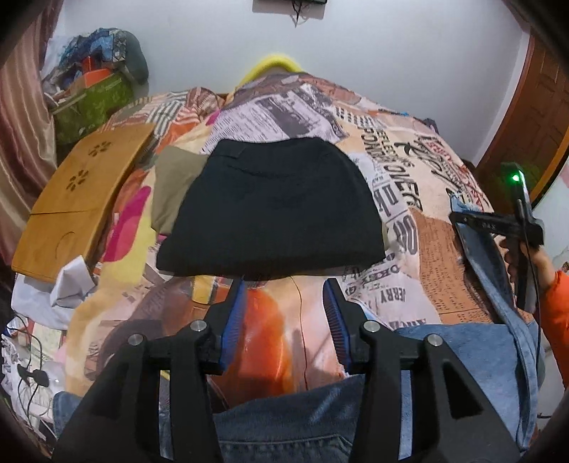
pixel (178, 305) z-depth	7.4in
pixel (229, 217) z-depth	9.1in
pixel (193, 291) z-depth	8.1in
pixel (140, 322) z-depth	6.2in
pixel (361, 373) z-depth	2.4in
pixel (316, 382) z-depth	5.8in
